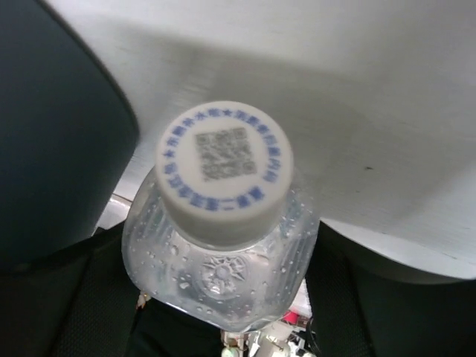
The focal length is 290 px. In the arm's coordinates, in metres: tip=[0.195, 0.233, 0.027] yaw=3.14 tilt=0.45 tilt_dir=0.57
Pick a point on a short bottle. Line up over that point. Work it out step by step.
Short bottle: at (220, 230)
Where the gripper would land: (239, 185)
Gap right in the picture ≈ 0.014 m, after correcting for the viewing angle (in raw pixels, the point is left of the landing spot)
Gap up in the picture ≈ 0.073 m, after correcting for the viewing angle (in raw pixels, the point is below the landing spot)
Picture right, in the arm's axes = (cos(yaw), sin(yaw)) = (cos(3.14), sin(3.14)) = (-1.000, 0.002)
Picture up, in the arm's axes = (-sin(yaw), cos(yaw)) = (-0.002, -1.000)
Move = gap right × picture right + gap up × picture up = 0.014 × (-1.000, 0.002) + 0.073 × (-0.002, -1.000) = (-0.014, -0.073) m
New position = tip + move = (0.195, 0.233) + (-0.014, -0.073) = (0.181, 0.160) m
Length of the move = √((-0.014)² + (-0.073)²) = 0.074 m
Lined up already (within 0.02 m)? 0.074 ≥ 0.02, so no
